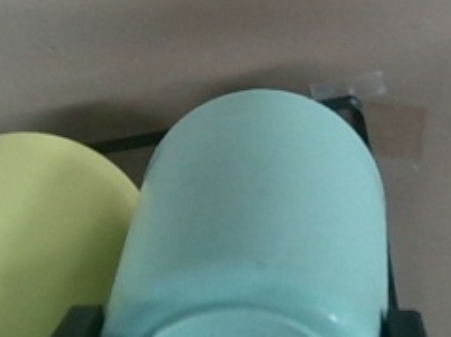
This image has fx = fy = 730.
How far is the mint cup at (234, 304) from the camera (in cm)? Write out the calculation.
Real span: about 5.4 cm
Edges: (110, 299), (385, 312)
Span in the image = sqrt((385 - 110)^2 + (312 - 299)^2) = 275 px
Depth = focal length * real span / span in the image = 730 * 5.4 / 275 = 14.3 cm
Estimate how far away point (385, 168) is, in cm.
30.9
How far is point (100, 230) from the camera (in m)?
0.200
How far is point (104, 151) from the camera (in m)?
0.306
